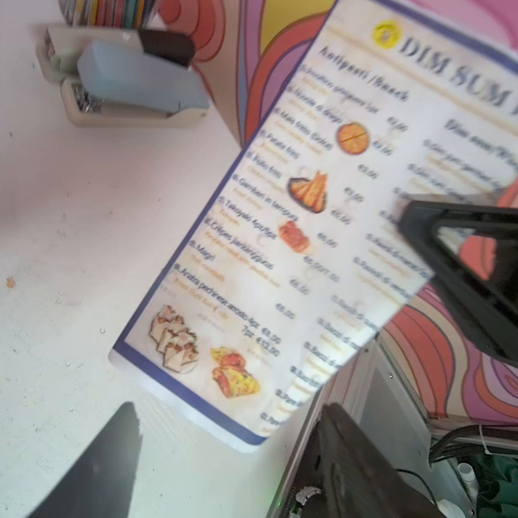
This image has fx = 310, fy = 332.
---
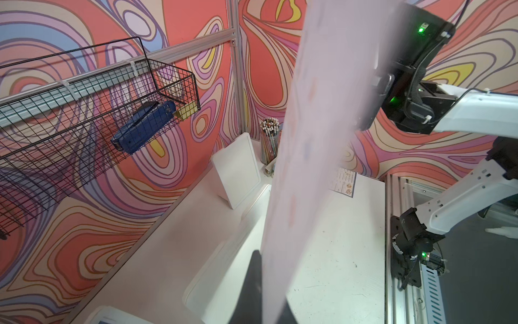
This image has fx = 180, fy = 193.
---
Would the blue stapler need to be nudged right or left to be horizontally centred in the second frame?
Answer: right
